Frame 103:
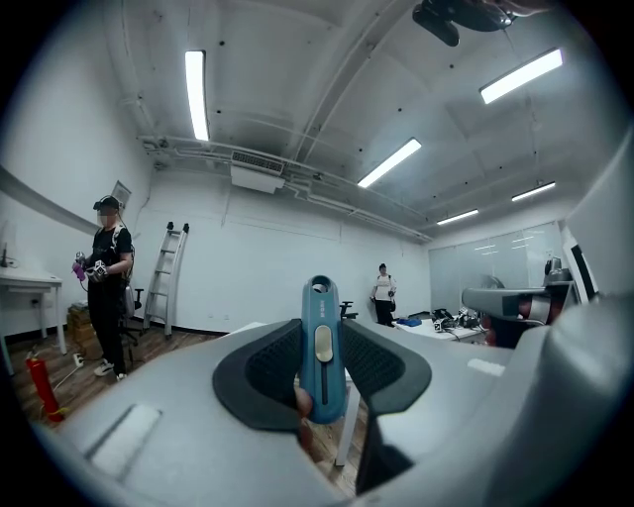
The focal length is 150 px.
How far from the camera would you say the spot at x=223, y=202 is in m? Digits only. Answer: 7.03
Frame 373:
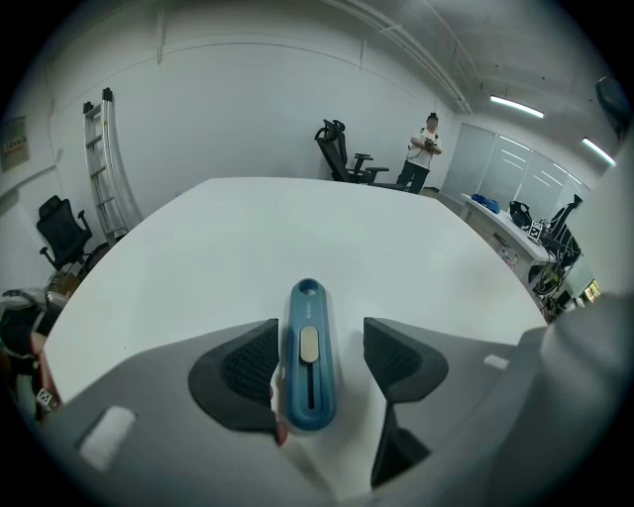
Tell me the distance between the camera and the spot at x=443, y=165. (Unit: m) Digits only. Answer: 7.84
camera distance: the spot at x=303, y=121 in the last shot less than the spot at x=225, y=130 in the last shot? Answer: Nope
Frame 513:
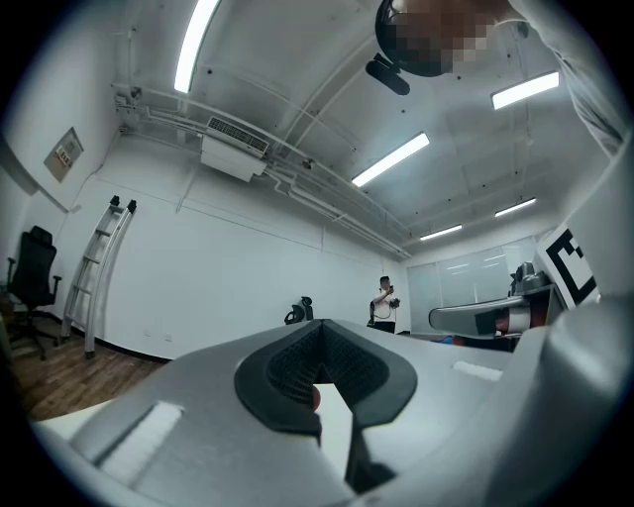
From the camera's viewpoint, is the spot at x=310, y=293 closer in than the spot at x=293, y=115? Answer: Nope
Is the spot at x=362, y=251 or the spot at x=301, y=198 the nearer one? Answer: spot at x=301, y=198
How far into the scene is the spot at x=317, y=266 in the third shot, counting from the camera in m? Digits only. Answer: 7.38
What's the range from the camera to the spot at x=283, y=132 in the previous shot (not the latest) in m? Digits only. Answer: 4.26
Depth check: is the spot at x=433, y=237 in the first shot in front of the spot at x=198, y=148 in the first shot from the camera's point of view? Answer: Nope
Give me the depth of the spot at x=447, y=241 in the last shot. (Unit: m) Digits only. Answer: 9.38
